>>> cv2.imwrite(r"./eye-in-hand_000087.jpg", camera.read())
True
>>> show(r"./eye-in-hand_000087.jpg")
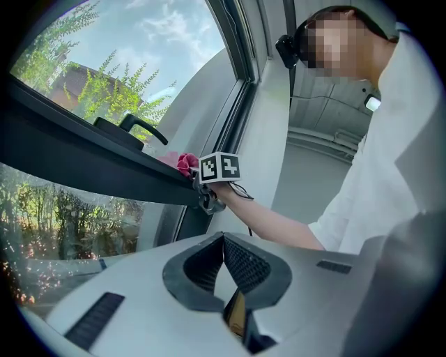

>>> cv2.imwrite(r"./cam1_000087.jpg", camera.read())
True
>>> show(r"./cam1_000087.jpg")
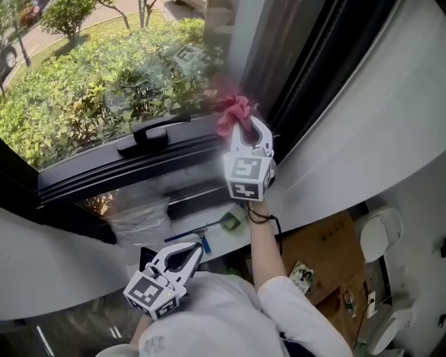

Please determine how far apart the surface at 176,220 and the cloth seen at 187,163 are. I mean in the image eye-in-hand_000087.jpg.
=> ~317 millimetres
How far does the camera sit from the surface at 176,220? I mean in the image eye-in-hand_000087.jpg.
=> I'd estimate 481 millimetres.
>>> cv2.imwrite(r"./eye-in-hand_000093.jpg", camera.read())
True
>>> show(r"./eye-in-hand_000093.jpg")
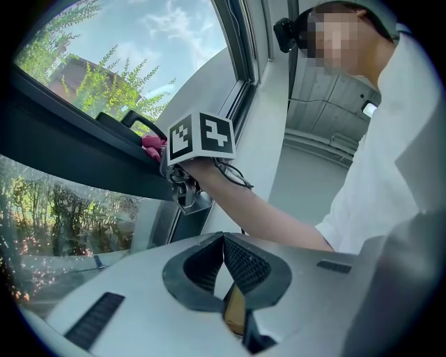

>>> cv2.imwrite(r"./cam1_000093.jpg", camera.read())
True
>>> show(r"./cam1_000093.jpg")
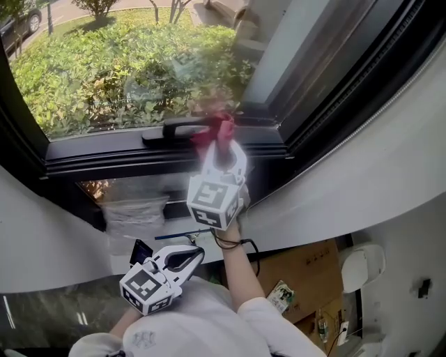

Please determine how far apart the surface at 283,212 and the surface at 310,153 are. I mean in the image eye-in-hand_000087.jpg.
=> ~1304 millimetres
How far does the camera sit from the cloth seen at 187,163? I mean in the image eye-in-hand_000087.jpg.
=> 333 millimetres or so.
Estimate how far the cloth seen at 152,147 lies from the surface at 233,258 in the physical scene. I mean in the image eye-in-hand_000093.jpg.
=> 260 millimetres
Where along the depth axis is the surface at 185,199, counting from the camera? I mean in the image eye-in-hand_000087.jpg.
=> Looks like 357 millimetres.
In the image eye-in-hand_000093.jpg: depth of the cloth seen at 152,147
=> The depth is 212 millimetres.
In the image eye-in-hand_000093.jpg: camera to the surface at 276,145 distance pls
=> The depth is 453 millimetres.
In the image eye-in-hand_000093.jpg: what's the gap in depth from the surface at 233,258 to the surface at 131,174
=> Just about 89 millimetres.
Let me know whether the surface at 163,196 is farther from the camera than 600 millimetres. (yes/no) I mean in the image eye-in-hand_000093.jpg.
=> no
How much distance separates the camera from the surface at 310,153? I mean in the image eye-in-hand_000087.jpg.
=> Estimated at 1694 millimetres.
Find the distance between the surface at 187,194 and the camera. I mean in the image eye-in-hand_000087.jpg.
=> The surface at 187,194 sits about 355 millimetres away.
